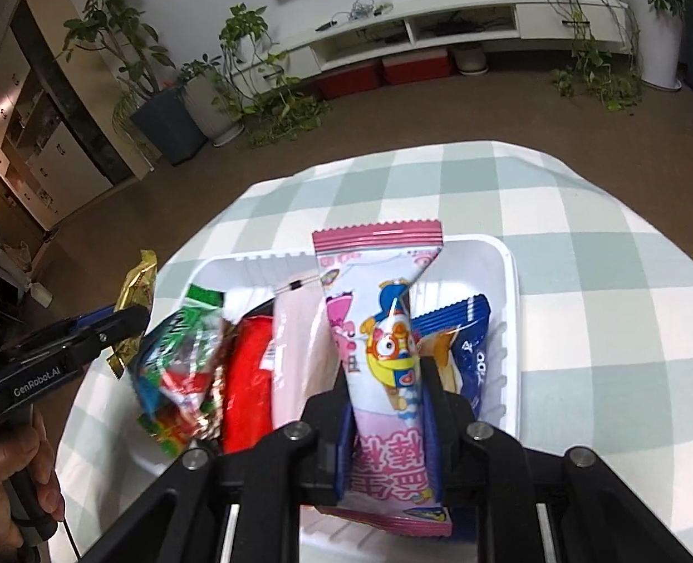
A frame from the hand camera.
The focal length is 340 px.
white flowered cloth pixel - not in frame
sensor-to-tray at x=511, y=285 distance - 173 mm
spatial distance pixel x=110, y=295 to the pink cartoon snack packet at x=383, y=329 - 1924 mm
